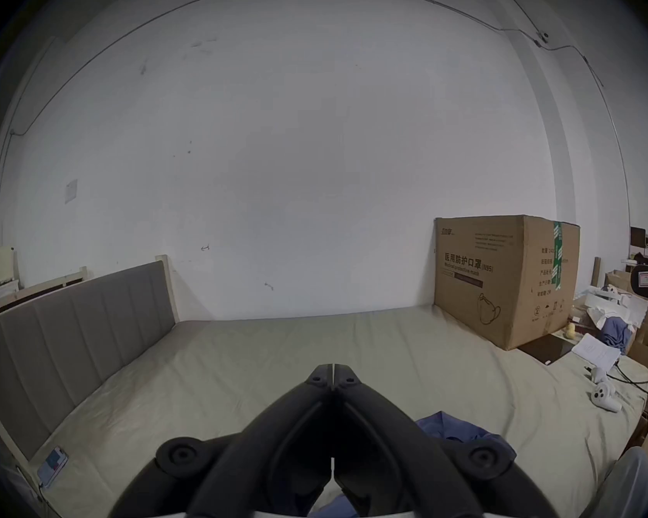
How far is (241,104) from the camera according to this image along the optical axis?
3.201ft

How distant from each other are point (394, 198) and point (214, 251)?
3.243 ft

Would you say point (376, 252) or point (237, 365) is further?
point (376, 252)

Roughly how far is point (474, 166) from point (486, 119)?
1.414ft

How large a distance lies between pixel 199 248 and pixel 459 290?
134.4cm

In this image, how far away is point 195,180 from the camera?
39.96 inches

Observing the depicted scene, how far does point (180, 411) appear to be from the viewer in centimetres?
41.0

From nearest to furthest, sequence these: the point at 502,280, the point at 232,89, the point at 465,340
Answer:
the point at 502,280, the point at 465,340, the point at 232,89

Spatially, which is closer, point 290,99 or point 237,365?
point 237,365

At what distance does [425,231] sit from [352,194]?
456mm

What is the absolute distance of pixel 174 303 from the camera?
3.527 ft

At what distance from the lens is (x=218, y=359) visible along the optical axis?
0.692 m

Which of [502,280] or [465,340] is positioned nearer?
[502,280]

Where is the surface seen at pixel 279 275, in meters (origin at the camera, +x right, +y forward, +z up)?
(-0.227, 1.110, -0.086)

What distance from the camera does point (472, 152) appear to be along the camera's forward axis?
1.086 m

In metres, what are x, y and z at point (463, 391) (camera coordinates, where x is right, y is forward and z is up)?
(0.378, 0.443, -0.356)

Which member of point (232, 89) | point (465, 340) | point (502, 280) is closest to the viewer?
point (502, 280)

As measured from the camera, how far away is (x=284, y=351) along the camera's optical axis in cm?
76.1

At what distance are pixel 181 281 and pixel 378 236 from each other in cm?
111.1

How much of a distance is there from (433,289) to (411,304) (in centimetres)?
16.0

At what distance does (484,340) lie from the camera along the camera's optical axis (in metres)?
0.683

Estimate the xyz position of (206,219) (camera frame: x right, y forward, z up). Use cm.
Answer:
(-61.7, 104.8, 21.3)

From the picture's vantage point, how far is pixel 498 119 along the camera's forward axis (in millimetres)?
1056
